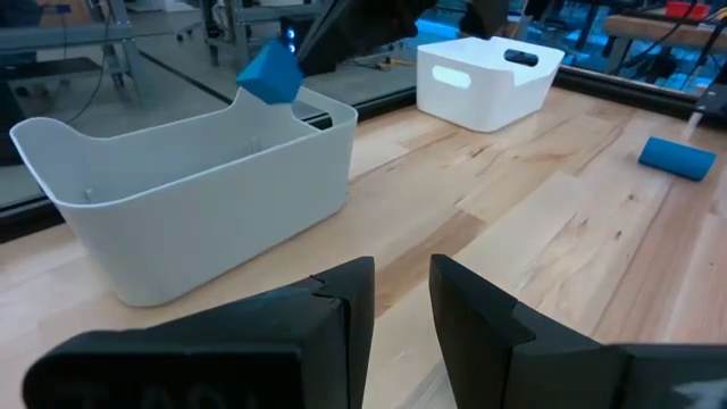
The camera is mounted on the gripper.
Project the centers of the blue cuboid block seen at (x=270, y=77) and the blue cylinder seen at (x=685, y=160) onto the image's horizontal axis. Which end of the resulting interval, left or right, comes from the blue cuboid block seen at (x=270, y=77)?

left

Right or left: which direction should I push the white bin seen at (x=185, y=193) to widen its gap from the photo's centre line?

left

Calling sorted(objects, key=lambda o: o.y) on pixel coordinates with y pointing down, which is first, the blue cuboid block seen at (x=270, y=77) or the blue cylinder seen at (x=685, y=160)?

the blue cuboid block

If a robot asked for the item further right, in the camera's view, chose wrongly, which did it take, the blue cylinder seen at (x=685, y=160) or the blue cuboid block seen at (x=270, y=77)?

the blue cuboid block

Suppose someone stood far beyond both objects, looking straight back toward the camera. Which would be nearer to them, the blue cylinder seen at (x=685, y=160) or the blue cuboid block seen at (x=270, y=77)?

the blue cylinder

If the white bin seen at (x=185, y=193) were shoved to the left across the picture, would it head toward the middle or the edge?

the edge

